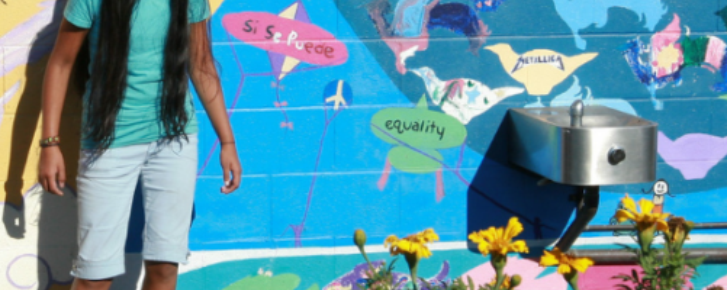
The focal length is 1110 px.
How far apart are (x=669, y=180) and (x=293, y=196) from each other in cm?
142

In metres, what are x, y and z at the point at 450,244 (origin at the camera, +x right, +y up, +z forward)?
(0.32, -0.37, 4.17)

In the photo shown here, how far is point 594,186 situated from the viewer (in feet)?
12.8

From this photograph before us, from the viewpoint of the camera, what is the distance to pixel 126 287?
13.1ft

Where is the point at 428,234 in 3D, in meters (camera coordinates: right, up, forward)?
(0.15, -0.21, 2.67)

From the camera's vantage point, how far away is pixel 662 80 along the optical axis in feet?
13.8

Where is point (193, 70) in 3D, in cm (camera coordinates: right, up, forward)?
(-57, 25, 369)

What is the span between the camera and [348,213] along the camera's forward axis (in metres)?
4.07

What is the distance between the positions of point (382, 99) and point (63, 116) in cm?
113

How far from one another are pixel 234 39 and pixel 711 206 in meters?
1.91

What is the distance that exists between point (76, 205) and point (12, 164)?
0.26m

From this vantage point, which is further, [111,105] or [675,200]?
[675,200]

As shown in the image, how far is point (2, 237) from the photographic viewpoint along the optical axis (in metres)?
3.85

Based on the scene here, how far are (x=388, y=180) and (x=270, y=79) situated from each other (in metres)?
0.57

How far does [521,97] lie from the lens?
4.15 m

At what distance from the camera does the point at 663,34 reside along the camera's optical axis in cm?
419

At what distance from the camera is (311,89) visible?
400 cm

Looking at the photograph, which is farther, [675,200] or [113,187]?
[675,200]

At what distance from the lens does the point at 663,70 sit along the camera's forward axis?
421 cm

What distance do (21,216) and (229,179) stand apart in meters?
0.77
